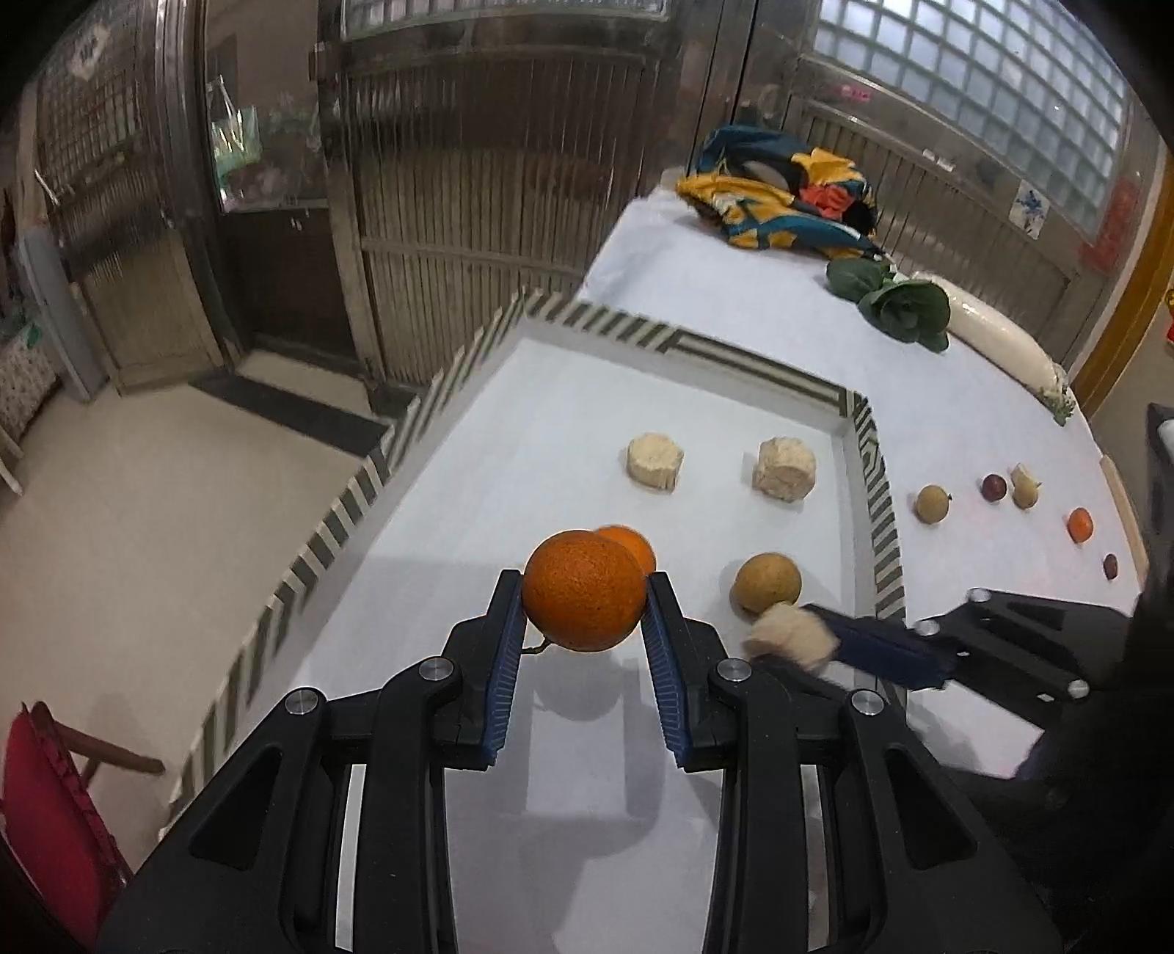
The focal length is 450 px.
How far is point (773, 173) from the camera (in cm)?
48.3
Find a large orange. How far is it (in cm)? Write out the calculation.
Location: (580, 584)
Opposite edges: (525, 568), (640, 614)
Span in the image = √((640 − 525)² + (614 − 568)²) = 124 px
Real span ≈ 3.0 cm
Depth = focal length × real span / span in the image = 450 × 3.0 / 124 = 10.9 cm
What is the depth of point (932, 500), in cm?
21.4
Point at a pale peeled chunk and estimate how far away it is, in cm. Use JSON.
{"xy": [784, 472], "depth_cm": 20.2}
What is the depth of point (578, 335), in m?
0.269
